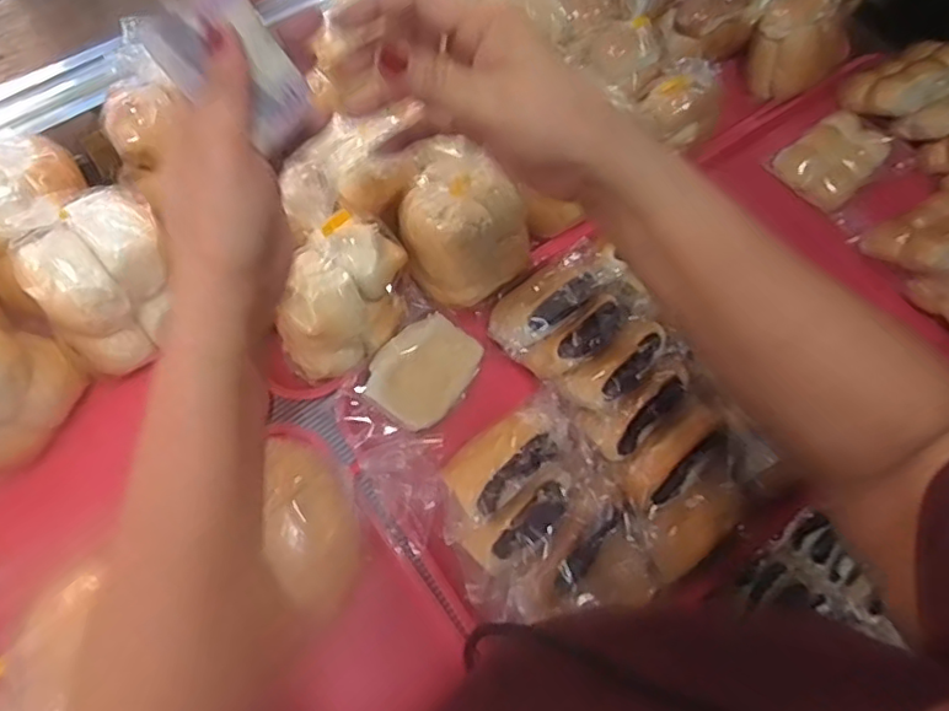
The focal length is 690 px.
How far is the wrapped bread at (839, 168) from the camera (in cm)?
76.3
